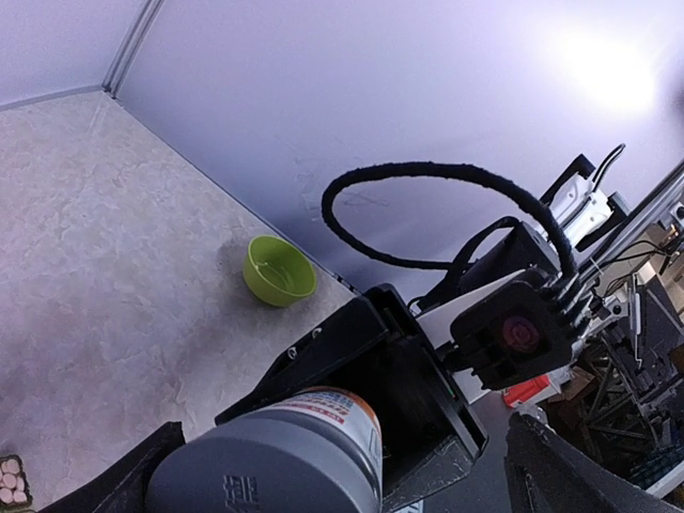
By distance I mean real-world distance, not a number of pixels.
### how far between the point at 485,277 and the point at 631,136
Just about 61.2cm.

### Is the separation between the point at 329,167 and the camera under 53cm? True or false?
False

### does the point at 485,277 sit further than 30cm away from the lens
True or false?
False

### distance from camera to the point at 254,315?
Somewhere near 49.3cm.

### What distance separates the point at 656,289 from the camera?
Estimated at 321.6cm.

